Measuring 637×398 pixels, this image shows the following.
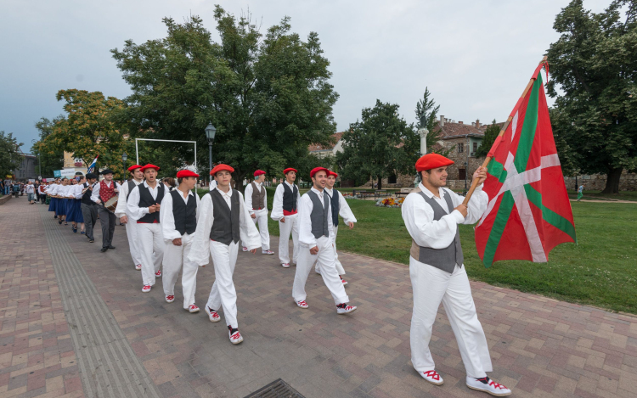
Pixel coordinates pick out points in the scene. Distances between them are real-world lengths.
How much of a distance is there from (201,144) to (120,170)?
55.4 feet

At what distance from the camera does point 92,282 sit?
5.79m

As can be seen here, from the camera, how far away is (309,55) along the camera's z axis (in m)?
22.6

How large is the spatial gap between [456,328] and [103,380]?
10.2 ft

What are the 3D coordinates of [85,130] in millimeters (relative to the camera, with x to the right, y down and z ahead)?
(-21401, -6315, 30359)

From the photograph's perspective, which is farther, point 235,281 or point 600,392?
point 235,281

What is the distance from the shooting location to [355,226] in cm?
1224

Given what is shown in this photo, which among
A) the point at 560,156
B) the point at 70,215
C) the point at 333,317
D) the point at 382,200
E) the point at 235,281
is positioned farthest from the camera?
the point at 560,156

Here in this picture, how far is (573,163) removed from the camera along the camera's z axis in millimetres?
25266

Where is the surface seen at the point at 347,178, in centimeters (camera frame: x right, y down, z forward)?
(378, -263, 4266)

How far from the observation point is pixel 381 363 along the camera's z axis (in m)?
3.17

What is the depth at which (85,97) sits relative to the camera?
3100 centimetres

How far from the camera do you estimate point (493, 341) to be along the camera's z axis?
355 centimetres

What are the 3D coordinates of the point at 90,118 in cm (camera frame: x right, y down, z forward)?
(-2090, -740, 3031)

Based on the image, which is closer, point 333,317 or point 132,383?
point 132,383

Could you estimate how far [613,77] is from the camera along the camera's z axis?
2527cm

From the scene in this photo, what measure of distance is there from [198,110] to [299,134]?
6011mm

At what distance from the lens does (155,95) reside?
21.1m

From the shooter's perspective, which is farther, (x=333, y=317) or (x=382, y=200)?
(x=382, y=200)

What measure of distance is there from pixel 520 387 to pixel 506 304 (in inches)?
77.4

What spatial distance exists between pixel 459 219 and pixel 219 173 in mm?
2591

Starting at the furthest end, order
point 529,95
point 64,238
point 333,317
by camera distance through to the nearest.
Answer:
1. point 64,238
2. point 333,317
3. point 529,95

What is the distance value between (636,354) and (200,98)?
19201 mm
